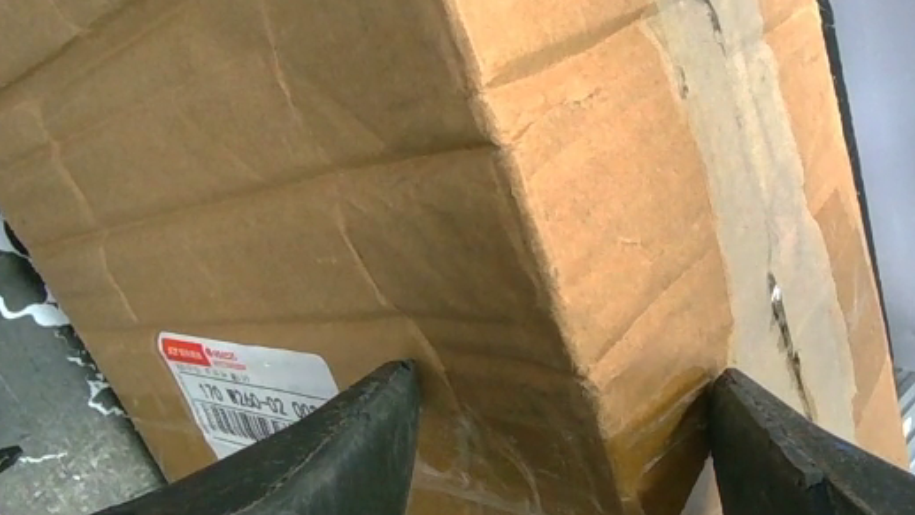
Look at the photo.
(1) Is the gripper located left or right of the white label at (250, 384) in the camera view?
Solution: right
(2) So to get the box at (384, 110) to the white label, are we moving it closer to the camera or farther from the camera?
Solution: farther
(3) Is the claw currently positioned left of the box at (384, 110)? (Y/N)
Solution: N
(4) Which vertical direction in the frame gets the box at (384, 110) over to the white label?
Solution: down
